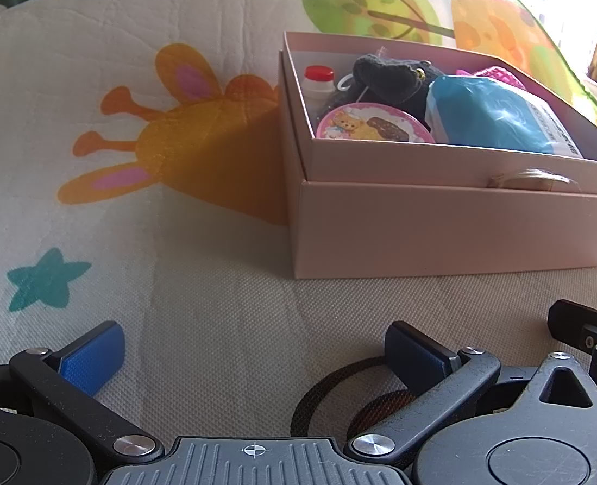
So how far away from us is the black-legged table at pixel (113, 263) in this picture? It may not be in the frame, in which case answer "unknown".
unknown
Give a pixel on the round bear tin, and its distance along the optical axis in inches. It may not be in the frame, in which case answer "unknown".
(372, 126), 7.2 inches
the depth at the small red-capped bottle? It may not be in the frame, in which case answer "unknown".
11.1 inches, roughly.
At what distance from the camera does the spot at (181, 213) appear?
The depth is 8.6 inches.
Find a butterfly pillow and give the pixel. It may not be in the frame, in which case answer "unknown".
unknown
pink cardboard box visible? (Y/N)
Y
